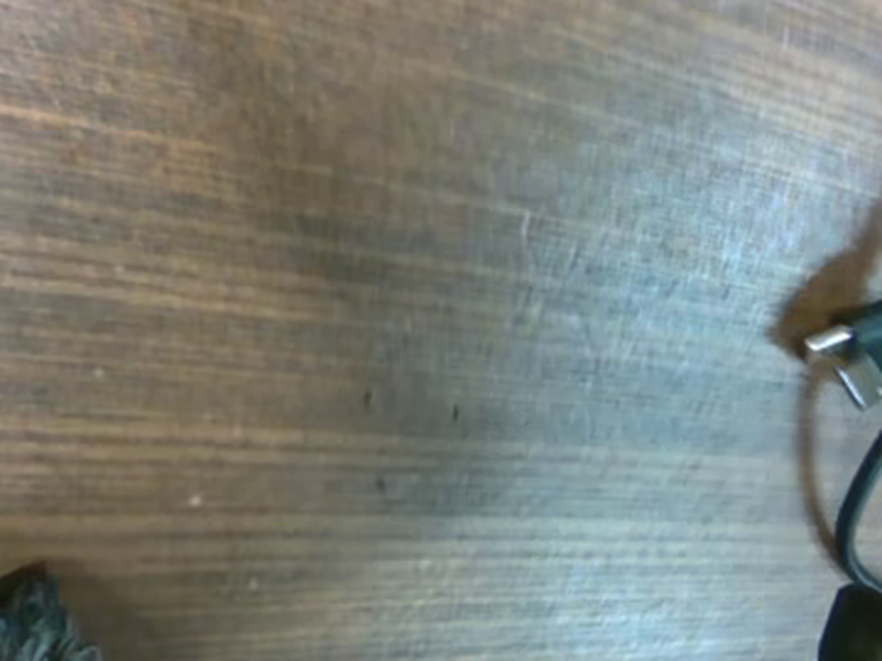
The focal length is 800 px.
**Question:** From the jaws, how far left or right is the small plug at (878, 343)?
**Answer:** right: 2.9 in

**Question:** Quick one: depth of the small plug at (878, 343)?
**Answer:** approximately 5.4 in

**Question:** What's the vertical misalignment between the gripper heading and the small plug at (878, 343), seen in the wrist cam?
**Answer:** up: 0.4 in

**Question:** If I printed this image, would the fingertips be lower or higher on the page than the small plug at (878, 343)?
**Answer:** lower

